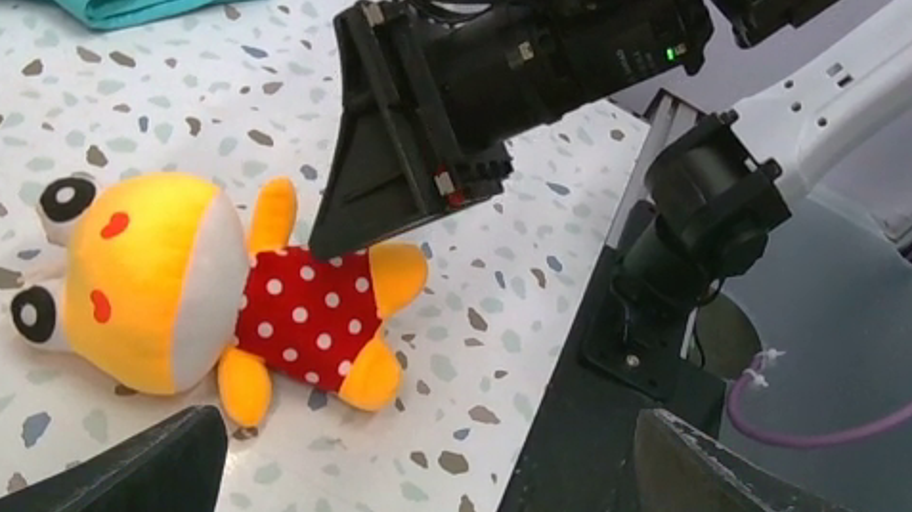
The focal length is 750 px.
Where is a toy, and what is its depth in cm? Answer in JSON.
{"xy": [165, 295], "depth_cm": 35.8}
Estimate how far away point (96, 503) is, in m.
0.095
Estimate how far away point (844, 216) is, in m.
0.758
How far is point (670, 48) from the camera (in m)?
0.305
